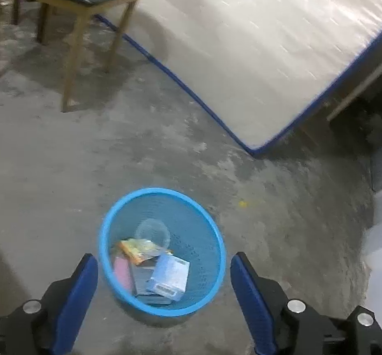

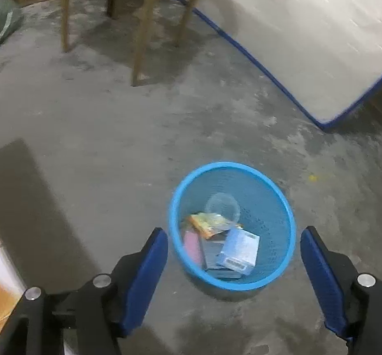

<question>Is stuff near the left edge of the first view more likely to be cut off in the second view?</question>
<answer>No</answer>
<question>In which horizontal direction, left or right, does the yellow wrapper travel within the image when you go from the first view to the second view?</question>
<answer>Right</answer>
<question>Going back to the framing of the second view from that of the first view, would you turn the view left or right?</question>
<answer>Left</answer>
